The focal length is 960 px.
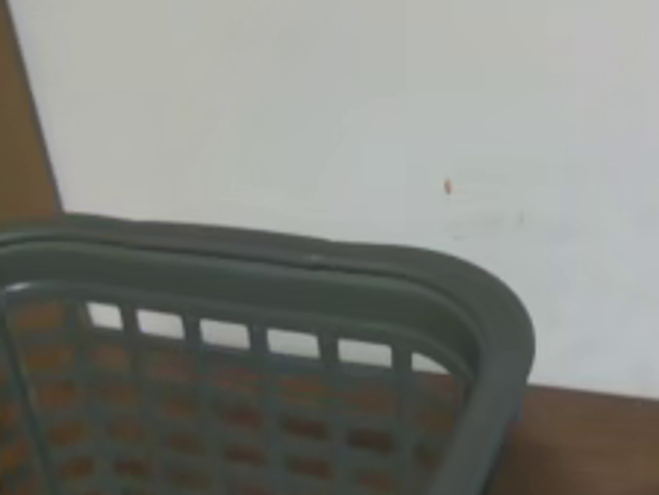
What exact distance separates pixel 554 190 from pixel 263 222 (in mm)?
228

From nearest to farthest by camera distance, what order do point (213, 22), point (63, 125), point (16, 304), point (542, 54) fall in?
point (16, 304) → point (542, 54) → point (213, 22) → point (63, 125)

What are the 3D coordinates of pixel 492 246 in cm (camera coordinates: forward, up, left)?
(69.3, 0.2, -11.9)

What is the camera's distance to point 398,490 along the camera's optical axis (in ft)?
1.403

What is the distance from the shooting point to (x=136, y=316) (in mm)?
447

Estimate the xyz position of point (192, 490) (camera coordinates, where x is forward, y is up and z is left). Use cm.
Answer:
(48.9, -11.9, 6.7)

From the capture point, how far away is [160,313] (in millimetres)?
459

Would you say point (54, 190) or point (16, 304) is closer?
point (16, 304)

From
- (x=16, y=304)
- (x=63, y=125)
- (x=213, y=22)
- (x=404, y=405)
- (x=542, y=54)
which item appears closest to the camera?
(x=404, y=405)

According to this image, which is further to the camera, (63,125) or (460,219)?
(63,125)

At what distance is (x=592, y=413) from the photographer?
0.706 metres

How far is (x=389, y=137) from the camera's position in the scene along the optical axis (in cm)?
67.7

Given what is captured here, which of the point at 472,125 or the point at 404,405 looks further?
the point at 472,125

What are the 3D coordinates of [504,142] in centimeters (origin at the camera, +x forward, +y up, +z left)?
(65.0, 7.2, -12.1)

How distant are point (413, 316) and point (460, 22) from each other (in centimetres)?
29.7

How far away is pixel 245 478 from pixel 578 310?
0.321 metres

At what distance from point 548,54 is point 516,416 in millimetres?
351

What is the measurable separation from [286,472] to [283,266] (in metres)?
0.110

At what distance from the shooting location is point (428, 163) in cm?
67.7

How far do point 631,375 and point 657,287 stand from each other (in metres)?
0.079

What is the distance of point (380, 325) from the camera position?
0.393 metres

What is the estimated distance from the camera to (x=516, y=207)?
0.672 meters

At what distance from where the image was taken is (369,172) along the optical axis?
2.288 feet
